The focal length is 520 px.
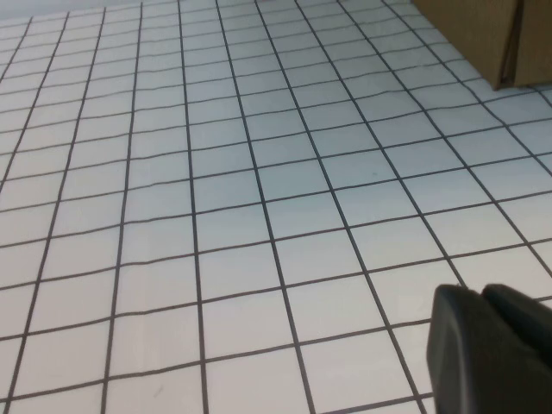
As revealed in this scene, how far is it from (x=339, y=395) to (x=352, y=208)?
5.26 inches

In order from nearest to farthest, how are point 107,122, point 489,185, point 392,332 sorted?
point 392,332, point 489,185, point 107,122

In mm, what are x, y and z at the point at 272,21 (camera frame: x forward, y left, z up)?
(607, 6, 220)

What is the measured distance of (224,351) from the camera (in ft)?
0.894

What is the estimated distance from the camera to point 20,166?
1.398 ft

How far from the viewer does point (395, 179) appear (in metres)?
0.363

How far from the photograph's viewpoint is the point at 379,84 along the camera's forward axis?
0.469 m

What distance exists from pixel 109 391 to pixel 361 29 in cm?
44.7

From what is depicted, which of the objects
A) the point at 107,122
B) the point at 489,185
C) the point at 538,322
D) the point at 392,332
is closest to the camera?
the point at 538,322

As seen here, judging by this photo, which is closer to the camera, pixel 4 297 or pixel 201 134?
pixel 4 297

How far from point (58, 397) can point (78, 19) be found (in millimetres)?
553

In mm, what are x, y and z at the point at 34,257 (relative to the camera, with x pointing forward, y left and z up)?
(342, 158, -29)

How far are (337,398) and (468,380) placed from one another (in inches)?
7.03

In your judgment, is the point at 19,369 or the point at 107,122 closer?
the point at 19,369

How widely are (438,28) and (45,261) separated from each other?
16.99 inches

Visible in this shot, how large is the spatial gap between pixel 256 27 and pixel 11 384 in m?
0.457

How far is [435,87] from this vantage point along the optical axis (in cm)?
45.4

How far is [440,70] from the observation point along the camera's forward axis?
476 millimetres

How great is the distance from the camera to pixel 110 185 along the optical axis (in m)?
0.394

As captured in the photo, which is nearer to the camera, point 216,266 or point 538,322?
point 538,322

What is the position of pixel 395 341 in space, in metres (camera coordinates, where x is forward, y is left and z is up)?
(0.267, -0.059, -0.065)

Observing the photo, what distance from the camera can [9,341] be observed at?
292 millimetres

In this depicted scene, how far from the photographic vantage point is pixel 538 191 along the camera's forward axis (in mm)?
340
